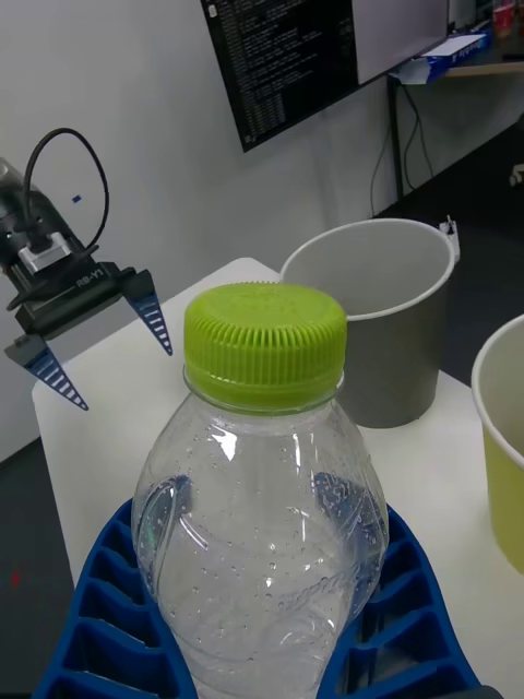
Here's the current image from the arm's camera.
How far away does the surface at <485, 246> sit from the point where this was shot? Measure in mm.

~2013 millimetres

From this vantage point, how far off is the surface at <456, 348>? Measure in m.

~1.628 metres

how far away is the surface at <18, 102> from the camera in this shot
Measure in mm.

~1404 millimetres

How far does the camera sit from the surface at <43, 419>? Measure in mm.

~861 millimetres

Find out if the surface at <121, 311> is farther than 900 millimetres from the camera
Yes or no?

Yes

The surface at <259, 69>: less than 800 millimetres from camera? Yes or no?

No

